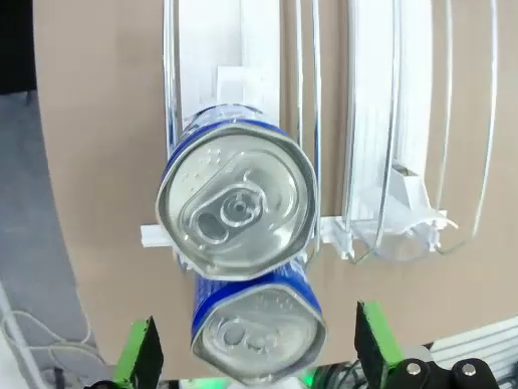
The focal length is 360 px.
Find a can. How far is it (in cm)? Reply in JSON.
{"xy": [237, 205], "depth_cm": 11.3}
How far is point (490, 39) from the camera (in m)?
0.232
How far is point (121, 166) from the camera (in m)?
0.246
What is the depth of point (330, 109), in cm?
24.2
